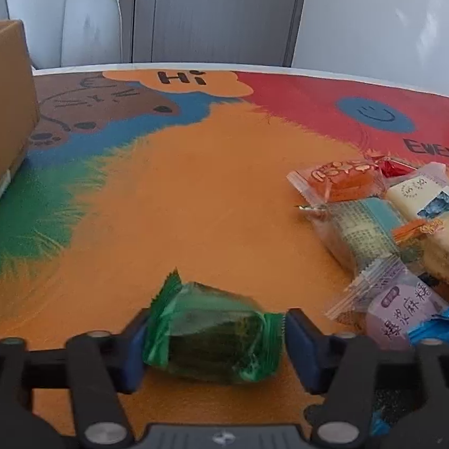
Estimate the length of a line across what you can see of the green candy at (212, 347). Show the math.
Physical size ≈ 3.4 cm
Endpoints: (205, 382), (224, 291)
Size in the image = √((224 − 205)² + (382 − 291)²) = 93 px
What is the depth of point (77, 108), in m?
0.330
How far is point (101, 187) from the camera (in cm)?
24.4
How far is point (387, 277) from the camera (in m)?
0.172
